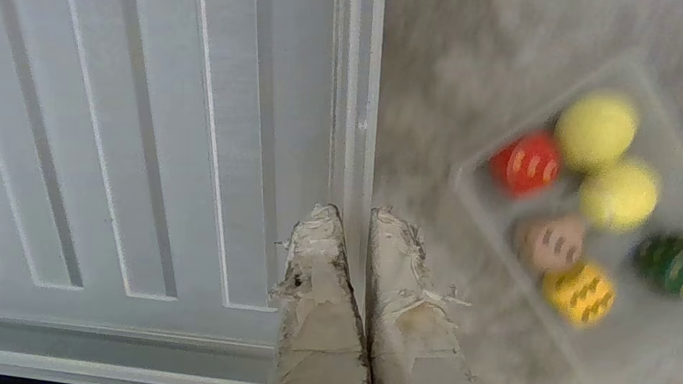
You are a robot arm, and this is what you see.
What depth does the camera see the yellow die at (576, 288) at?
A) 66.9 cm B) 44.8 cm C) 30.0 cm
B
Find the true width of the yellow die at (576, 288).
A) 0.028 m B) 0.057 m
B
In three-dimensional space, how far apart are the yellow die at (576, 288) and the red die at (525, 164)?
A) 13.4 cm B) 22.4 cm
A
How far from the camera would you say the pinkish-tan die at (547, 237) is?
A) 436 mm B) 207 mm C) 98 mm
A
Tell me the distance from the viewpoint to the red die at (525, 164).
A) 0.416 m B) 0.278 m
A
